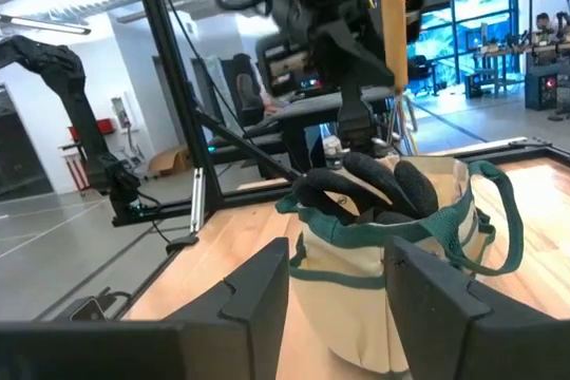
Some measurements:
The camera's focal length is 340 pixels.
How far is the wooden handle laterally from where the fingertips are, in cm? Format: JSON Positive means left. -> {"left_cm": -6.0}
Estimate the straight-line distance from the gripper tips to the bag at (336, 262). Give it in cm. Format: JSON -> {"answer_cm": 14.4}
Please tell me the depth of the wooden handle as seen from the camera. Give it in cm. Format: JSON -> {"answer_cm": 27.2}
